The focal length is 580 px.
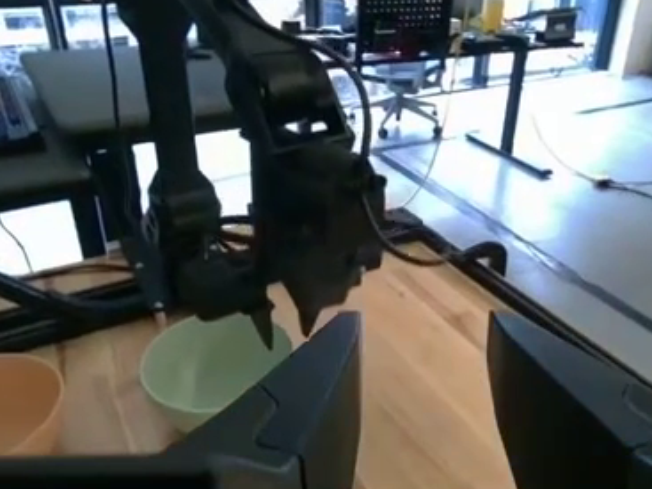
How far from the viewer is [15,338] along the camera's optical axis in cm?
71.8

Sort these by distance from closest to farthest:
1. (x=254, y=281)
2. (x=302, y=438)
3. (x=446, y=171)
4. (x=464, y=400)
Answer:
(x=302, y=438), (x=254, y=281), (x=464, y=400), (x=446, y=171)

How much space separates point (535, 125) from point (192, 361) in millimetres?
4051

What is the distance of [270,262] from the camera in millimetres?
524

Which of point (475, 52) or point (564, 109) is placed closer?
point (475, 52)

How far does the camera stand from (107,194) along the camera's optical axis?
41.34 inches

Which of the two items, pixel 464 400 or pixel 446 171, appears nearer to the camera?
pixel 464 400

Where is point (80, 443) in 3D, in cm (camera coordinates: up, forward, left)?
(-19.5, 59.0, 23.9)

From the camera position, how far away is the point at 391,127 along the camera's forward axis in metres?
4.11

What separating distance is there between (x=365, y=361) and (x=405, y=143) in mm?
3327

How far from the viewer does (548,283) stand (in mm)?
2416

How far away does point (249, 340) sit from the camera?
0.65 metres

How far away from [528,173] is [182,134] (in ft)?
10.42

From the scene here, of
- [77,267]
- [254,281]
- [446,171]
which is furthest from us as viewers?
[446,171]

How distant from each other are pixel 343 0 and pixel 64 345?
3.87 meters

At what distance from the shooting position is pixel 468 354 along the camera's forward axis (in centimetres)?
69.3

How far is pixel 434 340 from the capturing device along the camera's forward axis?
718 millimetres

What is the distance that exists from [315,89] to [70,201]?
75.3cm

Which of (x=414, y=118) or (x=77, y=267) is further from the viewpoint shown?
(x=414, y=118)

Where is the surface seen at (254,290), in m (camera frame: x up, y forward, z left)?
(-0.044, 0.558, 0.066)

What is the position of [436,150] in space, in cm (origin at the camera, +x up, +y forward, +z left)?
(62.5, 377.3, -73.6)

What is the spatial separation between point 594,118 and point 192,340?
448.0cm

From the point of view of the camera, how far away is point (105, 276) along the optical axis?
0.84 m
